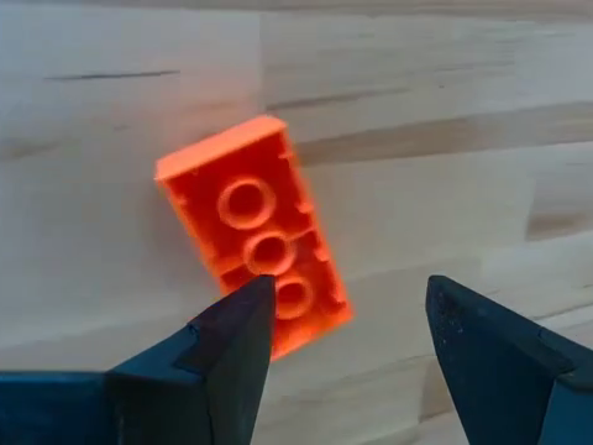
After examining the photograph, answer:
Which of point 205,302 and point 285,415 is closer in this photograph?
point 205,302

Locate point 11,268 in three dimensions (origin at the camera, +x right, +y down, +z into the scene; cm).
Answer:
(-7.6, 1.2, 11.2)

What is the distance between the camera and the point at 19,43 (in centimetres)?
9.5

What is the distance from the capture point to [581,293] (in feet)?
0.64

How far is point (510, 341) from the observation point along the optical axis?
68 millimetres

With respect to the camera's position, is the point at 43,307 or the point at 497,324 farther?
the point at 43,307

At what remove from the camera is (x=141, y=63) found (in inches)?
4.06

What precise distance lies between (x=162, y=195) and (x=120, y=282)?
30mm

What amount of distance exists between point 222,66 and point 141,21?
0.02 m

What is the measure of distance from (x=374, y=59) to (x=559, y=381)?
0.10 meters

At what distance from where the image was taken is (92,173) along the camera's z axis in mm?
109

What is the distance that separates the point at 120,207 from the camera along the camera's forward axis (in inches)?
4.49

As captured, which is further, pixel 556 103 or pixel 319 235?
pixel 556 103

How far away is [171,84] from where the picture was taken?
107 mm

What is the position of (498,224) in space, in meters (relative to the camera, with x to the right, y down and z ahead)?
(0.084, 0.001, 0.160)

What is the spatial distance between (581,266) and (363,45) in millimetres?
158

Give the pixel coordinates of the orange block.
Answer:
(247, 229)

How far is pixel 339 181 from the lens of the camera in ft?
0.43

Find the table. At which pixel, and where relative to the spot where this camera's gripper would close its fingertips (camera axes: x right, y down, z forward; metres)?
(71, 147), offset (-0.074, -0.039, -0.003)
